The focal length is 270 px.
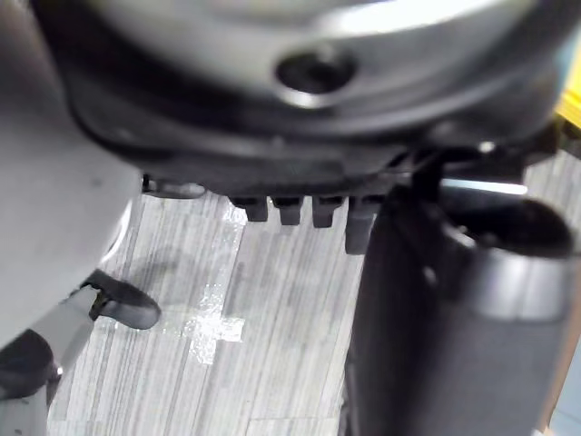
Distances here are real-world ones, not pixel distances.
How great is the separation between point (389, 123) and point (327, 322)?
72.1cm

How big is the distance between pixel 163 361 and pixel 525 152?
2.505ft

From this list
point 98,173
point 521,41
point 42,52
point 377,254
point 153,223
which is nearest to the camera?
point 521,41

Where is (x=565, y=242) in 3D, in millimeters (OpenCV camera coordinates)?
(44, 2, 46)

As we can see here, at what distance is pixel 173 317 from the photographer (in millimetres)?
623

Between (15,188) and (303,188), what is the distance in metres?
0.103

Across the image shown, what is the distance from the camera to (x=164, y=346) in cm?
63.1

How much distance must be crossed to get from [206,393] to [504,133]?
80.6 centimetres

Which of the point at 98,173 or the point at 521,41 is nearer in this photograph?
the point at 521,41

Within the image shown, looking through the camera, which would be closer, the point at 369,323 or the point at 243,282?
the point at 369,323

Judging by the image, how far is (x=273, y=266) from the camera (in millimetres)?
653

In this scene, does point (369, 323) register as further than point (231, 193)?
No

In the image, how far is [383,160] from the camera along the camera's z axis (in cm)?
5.3

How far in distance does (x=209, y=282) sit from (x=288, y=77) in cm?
63.9

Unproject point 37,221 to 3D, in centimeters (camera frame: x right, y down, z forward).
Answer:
(-10.7, -0.4, 10.8)

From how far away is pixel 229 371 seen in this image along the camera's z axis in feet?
2.228

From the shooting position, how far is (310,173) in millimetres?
61

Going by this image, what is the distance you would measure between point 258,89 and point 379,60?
0.74 inches

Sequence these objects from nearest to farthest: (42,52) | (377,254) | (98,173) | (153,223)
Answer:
(377,254) < (42,52) < (98,173) < (153,223)

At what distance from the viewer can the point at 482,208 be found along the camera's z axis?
0.050m

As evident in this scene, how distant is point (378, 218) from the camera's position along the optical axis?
6.3cm

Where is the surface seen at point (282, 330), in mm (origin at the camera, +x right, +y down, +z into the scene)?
(-51, 250, 690)

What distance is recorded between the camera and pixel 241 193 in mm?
88
